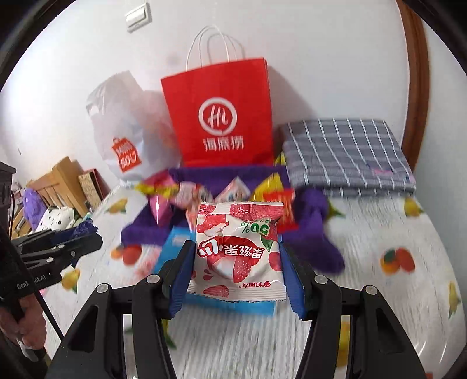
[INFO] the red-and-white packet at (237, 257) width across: 51 millimetres
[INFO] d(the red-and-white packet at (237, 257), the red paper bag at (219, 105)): 329 millimetres
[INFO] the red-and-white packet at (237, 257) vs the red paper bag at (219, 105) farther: the red paper bag
